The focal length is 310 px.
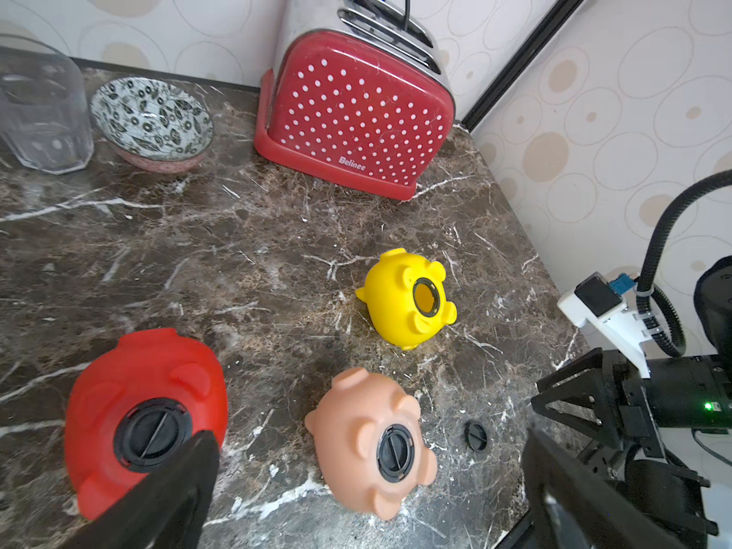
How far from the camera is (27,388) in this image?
0.260 metres

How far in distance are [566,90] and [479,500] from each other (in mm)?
777

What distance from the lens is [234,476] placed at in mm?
296

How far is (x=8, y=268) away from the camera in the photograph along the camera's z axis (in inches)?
11.26

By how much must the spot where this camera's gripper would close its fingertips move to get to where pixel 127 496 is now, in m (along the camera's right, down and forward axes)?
(-0.055, -0.004, -0.026)

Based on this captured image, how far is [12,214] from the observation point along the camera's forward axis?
30.5 cm

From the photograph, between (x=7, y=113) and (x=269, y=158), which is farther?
(x=269, y=158)

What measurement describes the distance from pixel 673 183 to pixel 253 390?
779 millimetres

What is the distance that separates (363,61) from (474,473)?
507 mm

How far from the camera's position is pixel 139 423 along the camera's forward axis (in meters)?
0.207

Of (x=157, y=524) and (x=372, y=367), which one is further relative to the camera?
(x=372, y=367)

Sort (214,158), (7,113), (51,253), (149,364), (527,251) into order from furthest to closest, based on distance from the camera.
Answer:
(527,251) > (214,158) > (51,253) > (7,113) > (149,364)

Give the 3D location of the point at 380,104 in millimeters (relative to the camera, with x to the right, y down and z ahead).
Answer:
(20, -206, 399)

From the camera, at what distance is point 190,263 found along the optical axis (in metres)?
0.359

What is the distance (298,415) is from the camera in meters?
0.343

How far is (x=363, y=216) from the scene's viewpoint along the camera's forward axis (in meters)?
0.515

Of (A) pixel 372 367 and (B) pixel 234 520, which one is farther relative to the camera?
(A) pixel 372 367

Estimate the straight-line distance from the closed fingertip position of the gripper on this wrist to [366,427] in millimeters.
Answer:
180

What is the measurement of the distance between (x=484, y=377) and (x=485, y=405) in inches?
1.58

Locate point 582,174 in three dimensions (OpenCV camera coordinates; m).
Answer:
(0.481, -0.208, 0.678)

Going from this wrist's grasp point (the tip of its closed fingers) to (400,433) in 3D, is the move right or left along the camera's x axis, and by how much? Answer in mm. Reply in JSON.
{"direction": "right", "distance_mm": 30}

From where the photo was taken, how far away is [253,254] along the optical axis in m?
0.400

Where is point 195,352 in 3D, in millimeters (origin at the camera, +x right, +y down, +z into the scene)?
(-133, 57, 242)

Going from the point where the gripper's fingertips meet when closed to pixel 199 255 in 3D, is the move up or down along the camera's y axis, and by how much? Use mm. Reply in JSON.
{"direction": "up", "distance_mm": 71}

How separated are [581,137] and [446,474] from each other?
69.8 cm

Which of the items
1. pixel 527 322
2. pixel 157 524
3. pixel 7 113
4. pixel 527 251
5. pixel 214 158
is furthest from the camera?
pixel 527 251

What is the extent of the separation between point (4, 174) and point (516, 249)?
0.793 metres
